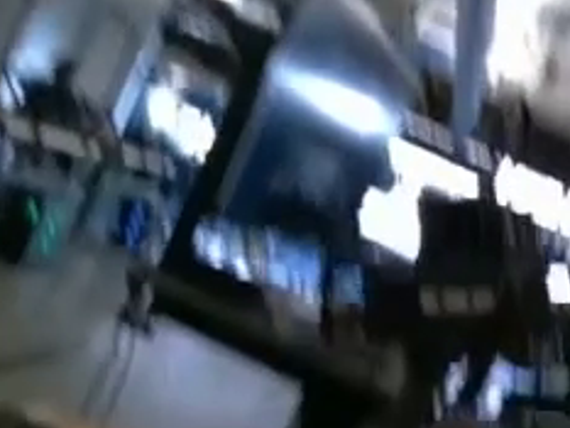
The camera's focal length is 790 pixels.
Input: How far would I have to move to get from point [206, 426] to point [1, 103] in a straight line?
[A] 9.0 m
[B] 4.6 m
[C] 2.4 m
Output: [C] 2.4 m
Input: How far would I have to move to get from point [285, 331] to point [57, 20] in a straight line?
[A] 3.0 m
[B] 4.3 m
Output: [B] 4.3 m
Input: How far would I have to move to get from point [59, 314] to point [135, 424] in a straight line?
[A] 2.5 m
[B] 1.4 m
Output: [B] 1.4 m
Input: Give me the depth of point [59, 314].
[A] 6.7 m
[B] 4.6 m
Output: [B] 4.6 m
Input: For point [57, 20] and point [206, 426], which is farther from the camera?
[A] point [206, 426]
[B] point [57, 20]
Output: [B] point [57, 20]
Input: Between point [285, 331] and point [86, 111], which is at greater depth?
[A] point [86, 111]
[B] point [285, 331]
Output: [A] point [86, 111]
